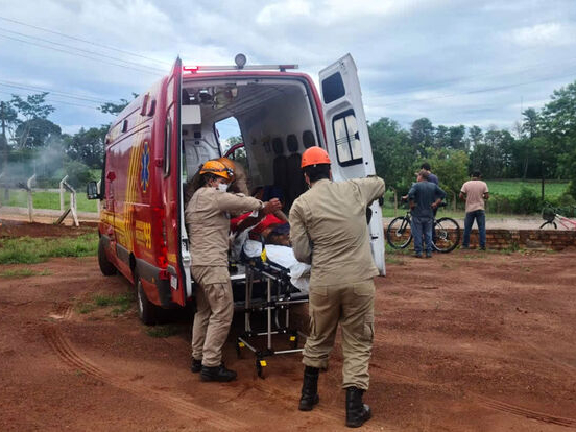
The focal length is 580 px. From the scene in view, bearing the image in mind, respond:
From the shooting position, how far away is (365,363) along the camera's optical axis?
3880mm

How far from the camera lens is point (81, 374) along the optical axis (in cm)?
487

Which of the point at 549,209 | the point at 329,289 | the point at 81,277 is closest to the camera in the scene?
the point at 329,289

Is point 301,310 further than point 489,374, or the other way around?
point 301,310

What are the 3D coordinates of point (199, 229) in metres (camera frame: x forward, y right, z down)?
(4.79, -0.72, 0.11)

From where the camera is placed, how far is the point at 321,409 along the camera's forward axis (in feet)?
13.3

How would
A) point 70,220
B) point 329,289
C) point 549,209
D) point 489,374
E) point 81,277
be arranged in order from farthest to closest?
point 70,220
point 549,209
point 81,277
point 489,374
point 329,289

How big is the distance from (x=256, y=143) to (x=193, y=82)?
112 inches

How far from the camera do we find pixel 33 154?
1504 inches

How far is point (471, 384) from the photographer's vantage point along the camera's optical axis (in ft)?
14.6

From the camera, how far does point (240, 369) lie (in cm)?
499

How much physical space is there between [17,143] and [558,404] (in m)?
57.3

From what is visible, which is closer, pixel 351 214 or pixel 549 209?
pixel 351 214

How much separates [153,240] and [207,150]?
3.41 metres

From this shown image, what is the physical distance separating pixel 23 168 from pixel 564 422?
3362cm

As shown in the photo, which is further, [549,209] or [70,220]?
[70,220]

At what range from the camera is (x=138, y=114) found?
634cm

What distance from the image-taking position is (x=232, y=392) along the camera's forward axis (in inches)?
175

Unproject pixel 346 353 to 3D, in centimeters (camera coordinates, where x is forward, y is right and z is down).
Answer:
(396, 40, 93)

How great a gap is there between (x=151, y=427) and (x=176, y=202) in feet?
5.82

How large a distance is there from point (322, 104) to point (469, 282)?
443cm

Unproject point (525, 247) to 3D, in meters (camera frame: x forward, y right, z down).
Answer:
(12.20, 5.01, 0.67)

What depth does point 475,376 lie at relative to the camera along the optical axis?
464cm
